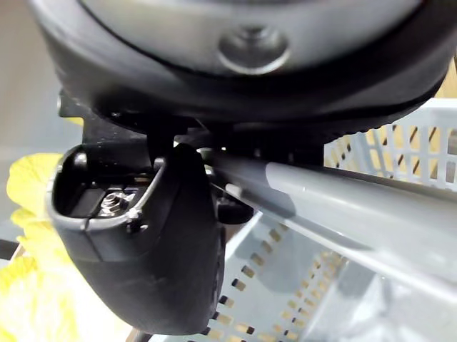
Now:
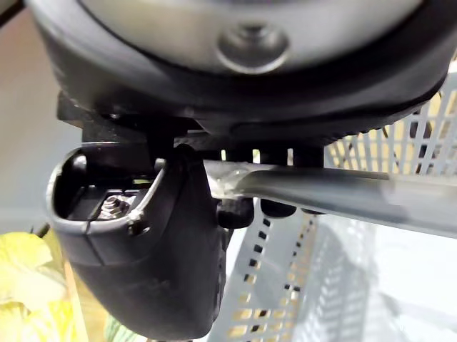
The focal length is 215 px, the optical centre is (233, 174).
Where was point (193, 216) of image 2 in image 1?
on the gripper
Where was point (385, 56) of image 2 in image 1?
on the gripper
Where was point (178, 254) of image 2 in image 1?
on the gripper
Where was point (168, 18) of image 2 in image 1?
moved
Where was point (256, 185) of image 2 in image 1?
moved
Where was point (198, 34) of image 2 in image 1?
moved
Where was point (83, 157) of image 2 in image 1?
on the gripper
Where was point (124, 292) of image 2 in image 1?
on the gripper
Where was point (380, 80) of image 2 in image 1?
on the gripper
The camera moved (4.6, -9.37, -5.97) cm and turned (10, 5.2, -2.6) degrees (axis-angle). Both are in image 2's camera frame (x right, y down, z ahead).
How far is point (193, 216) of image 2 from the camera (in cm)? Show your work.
Same point in image 1: it moves with the camera, so can't triangulate
Depth: about 7.6 cm
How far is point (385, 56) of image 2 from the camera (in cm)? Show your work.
Same point in image 1: it moves with the camera, so can't triangulate
Depth: about 4.4 cm
